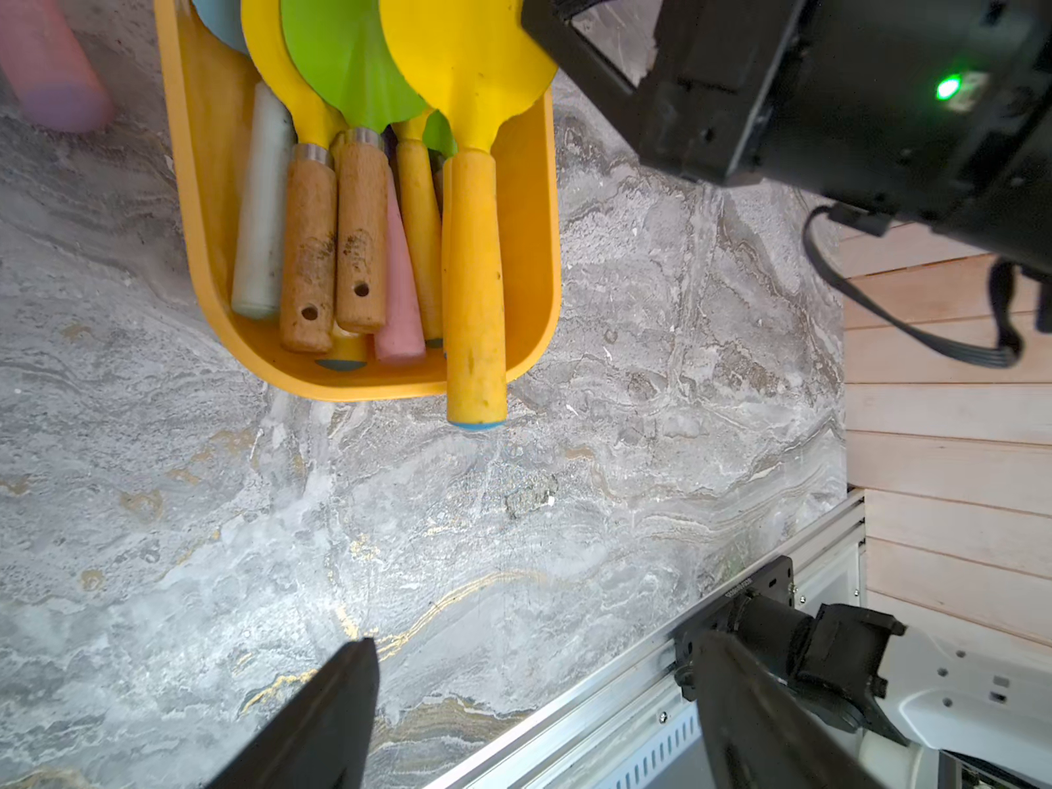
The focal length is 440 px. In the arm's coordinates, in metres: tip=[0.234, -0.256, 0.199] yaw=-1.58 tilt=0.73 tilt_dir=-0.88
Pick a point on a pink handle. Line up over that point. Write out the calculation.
Pink handle: pixel (55, 83)
Where the gripper would land: (350, 491)
Gap right in the picture ≈ -0.102 m
Gap up in the picture ≈ 0.155 m
Picture right, in the arm's axes = (cos(yaw), sin(yaw)) = (cos(-1.58), sin(-1.58)) = (-0.009, -1.000)
Picture up, in the arm's axes = (-sin(yaw), cos(yaw)) = (1.000, -0.009)
Move = gap right × picture right + gap up × picture up = -0.102 × (-0.009, -1.000) + 0.155 × (1.000, -0.009) = (0.156, 0.101) m
New position = tip + move = (0.234, -0.256) + (0.156, 0.101) = (0.390, -0.155) m
Distance to move = √(0.156² + 0.101²) = 0.186 m
Already lined up (within 0.02 m)? 0.186 ≥ 0.02, so no
